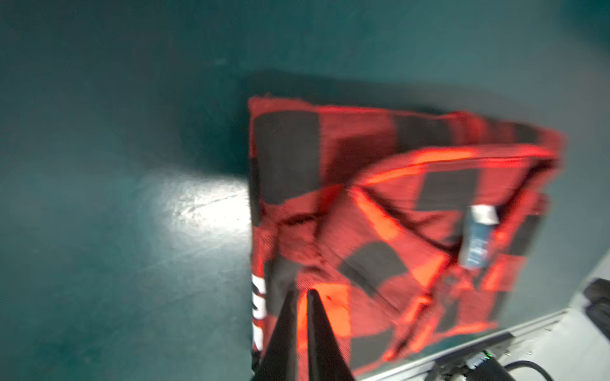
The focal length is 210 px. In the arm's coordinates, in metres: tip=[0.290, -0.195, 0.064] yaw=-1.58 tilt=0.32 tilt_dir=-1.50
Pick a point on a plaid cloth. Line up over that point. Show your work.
Plaid cloth: pixel (367, 181)
Going straight down, the gripper lands at: (286, 266)
Gap right in the image ≈ 0.039 m
Gap up in the image ≈ 0.045 m
Image right, in the arm's axes = (cos(yaw), sin(yaw)) = (cos(-1.58), sin(-1.58)) = (-0.009, -1.000)
Image up, in the arm's axes = (-sin(yaw), cos(yaw)) = (1.000, -0.009)
Move = gap right × image right + gap up × image up = 0.039 × (-0.009, -1.000) + 0.045 × (1.000, -0.009) = (0.045, -0.039) m
Target = tip + move = (0.290, -0.195) + (0.045, -0.039) = (0.335, -0.234) m
Length of the move = √(0.045² + (-0.039)²) = 0.060 m
Lined up before moving (within 0.02 m)? 0.060 ≥ 0.02, so no
